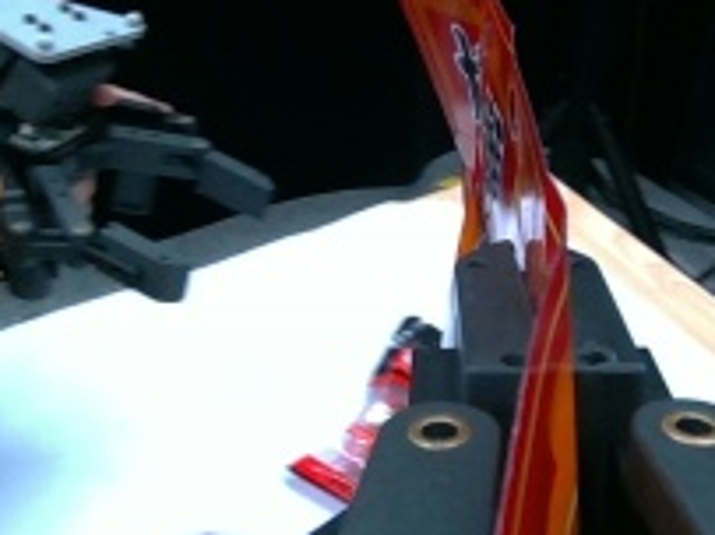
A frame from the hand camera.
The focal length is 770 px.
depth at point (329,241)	68 cm
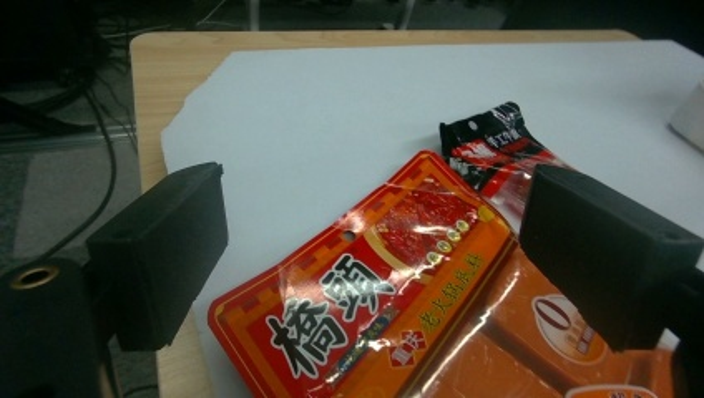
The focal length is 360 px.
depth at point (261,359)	15 cm
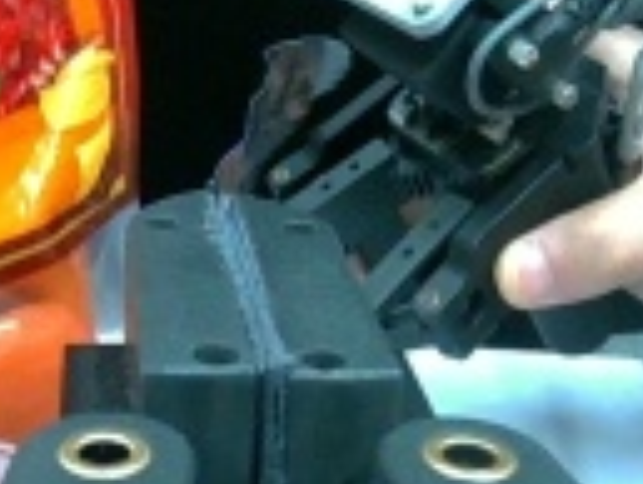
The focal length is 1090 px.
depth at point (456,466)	8 cm
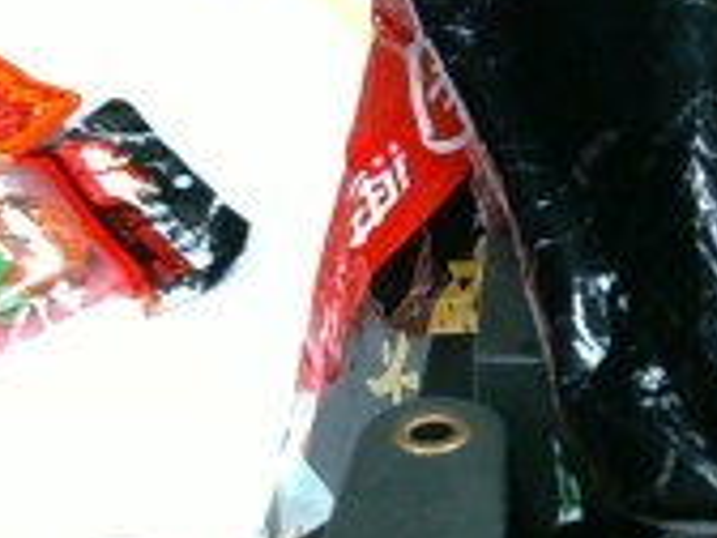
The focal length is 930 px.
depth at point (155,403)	41 cm
